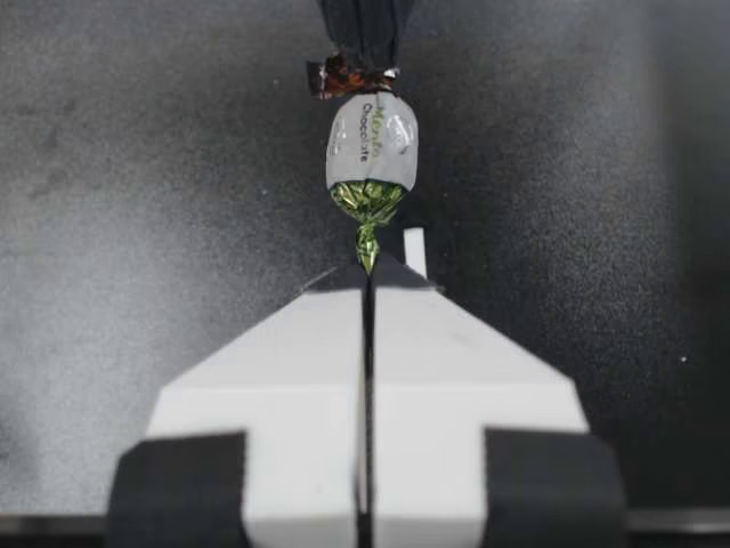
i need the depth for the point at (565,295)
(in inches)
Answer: approximately 13.3 in
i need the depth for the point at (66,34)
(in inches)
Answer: approximately 16.0 in
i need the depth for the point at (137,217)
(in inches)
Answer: approximately 14.6 in
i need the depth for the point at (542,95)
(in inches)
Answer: approximately 14.5 in
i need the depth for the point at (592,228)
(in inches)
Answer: approximately 13.6 in
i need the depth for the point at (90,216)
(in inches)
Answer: approximately 14.7 in
